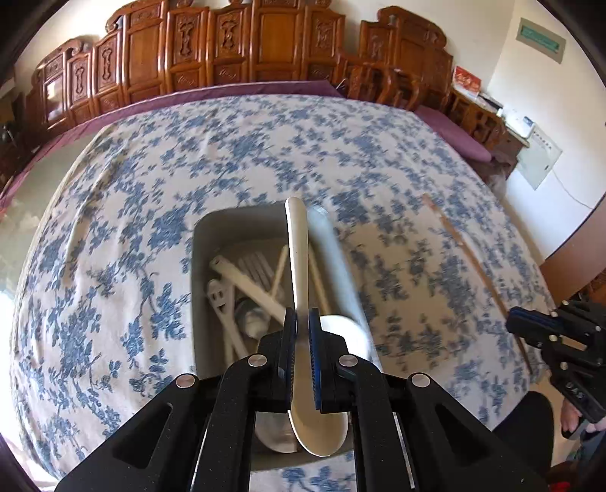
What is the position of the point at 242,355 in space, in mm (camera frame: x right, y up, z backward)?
(-49, -80, -175)

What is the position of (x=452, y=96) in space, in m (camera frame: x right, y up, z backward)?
(0.993, 1.070, -1.023)

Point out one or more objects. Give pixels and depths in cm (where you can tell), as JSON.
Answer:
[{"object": "cream spoon", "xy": [297, 246]}, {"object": "grey metal tray", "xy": [199, 265], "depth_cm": 18.5}]

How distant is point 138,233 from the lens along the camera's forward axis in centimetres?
23.7

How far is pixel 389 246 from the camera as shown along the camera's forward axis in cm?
27.2

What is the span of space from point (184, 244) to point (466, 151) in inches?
46.36

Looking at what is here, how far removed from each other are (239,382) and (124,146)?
523 millimetres

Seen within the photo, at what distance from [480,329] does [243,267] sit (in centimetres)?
29.4

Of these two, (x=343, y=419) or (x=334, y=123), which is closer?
(x=343, y=419)

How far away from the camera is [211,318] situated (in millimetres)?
191

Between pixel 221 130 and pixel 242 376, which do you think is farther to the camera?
pixel 221 130

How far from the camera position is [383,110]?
57.1 cm

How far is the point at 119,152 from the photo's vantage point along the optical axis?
32.6 centimetres

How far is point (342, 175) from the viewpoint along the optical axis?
1.109ft

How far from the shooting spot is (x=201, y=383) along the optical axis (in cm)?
7.1

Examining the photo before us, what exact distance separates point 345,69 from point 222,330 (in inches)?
48.71

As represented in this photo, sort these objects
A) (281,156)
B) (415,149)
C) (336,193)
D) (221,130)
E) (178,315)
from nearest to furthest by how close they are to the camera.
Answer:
(178,315) < (336,193) < (281,156) < (221,130) < (415,149)

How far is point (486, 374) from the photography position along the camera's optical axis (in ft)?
0.62
